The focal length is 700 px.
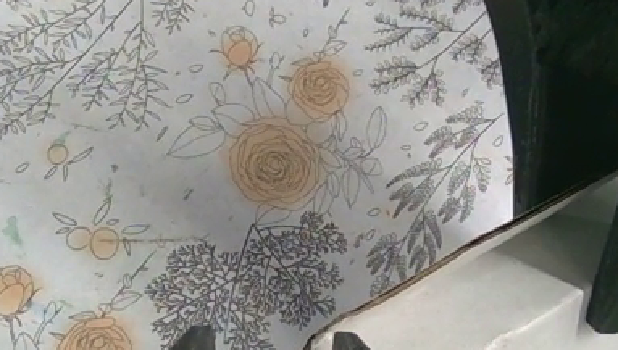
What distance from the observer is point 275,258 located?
0.923 feet

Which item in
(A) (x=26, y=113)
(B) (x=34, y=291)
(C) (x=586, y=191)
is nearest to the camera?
(C) (x=586, y=191)

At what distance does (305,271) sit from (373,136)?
7.0cm

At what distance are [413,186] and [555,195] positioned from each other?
121mm

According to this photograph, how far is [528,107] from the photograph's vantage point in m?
0.17

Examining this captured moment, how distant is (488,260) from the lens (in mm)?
174

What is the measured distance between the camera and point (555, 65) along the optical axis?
15.9cm

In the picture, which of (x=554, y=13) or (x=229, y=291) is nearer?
(x=554, y=13)

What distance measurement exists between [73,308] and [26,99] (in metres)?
0.09

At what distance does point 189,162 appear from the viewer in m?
0.29

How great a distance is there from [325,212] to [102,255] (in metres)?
0.09

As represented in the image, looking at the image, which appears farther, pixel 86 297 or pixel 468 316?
pixel 86 297

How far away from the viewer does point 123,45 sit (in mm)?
303

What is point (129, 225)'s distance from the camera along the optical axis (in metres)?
0.28

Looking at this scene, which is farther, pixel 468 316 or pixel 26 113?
pixel 26 113

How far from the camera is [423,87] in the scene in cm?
32.5

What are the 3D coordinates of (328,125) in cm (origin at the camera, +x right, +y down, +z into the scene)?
(0.8, -2.1, 30.8)

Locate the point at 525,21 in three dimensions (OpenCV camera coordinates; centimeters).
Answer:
(4.5, -3.1, 14.9)

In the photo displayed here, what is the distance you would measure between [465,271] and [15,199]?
183 mm

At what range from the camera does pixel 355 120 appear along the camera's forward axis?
1.023 feet

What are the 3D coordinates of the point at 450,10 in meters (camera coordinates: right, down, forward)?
(0.067, -0.077, 0.343)

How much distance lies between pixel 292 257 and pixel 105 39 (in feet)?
0.41

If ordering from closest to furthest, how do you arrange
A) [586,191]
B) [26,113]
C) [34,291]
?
[586,191]
[34,291]
[26,113]
